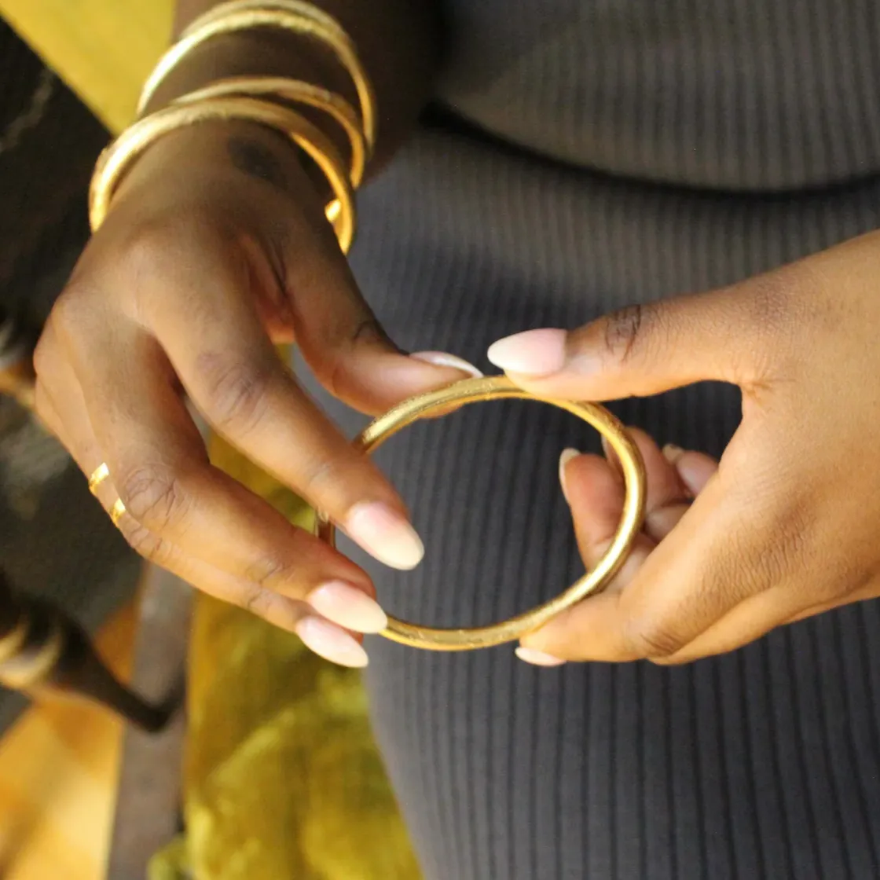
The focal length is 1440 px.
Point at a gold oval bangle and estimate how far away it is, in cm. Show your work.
Location: (581, 584)
Edges: (505, 641), (515, 385)
Span in pixels = √((515 - 505)² + (641 - 385)²) = 256 px
Physical span ≈ 5.6 cm
Depth = focal length × physical span / span in pixels = 1440 × 5.6 / 256 = 31.5 cm
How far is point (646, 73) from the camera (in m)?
0.36
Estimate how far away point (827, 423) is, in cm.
28.9
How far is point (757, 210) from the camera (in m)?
0.37
